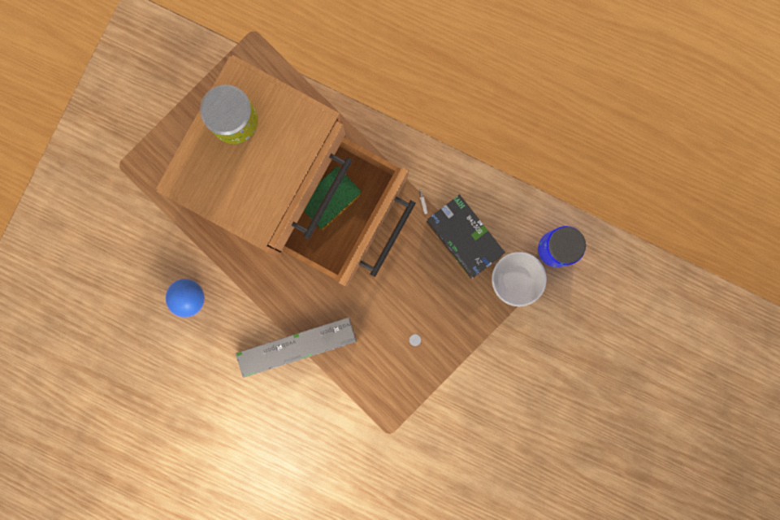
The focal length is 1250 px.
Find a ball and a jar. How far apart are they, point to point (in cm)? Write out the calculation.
Ball: at (184, 297), depth ≈ 211.4 cm
Jar: at (561, 246), depth ≈ 203.9 cm
Gap across the image ≈ 63.5 cm
Depth gap = 211.4 - 203.9 = 7.5 cm
Distance = sqrt(gap across the image^2 + depth gap^2) = sqrt(63.5^2 + 7.5^2) = 63.9 cm
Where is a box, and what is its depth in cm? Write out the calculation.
Location: (296, 347)
Edges: (238, 365), (352, 329)
Span in pixels = sqrt((352 - 238)^2 + (365 - 329)^2) = 120 px
Physical span ≈ 20.5 cm
Distance from the camera = focal length * physical span / span in pixels = 1250 * 20.5 / 120 = 213.5 cm
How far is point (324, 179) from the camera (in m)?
2.137
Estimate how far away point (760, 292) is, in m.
2.833
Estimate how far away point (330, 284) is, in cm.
218.1
